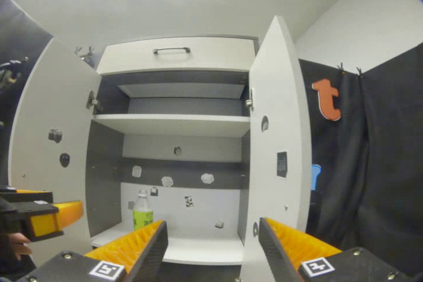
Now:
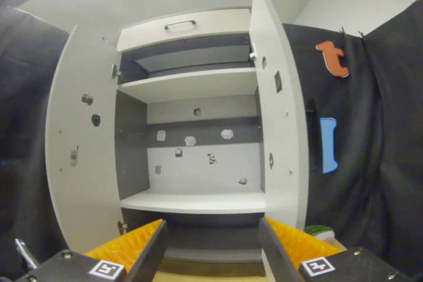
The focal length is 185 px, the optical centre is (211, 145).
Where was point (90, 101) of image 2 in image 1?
[58, 138]
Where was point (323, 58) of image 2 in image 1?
[318, 98]
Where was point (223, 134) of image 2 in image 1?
[203, 177]
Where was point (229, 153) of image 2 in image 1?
[208, 198]
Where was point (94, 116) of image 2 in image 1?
[63, 155]
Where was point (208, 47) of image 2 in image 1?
[199, 82]
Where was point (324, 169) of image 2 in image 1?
hidden
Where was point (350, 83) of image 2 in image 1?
[341, 127]
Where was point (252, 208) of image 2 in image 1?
[228, 261]
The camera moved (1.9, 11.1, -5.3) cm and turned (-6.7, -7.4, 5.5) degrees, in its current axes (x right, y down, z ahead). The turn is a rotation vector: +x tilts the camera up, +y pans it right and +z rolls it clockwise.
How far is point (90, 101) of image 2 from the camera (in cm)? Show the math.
Same point in image 1: (58, 138)
Lens distortion: too large to triangulate
Depth ~ 42.8 cm
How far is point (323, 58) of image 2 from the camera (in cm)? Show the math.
Same point in image 1: (318, 98)
Lens distortion: too large to triangulate
Depth ~ 81.5 cm
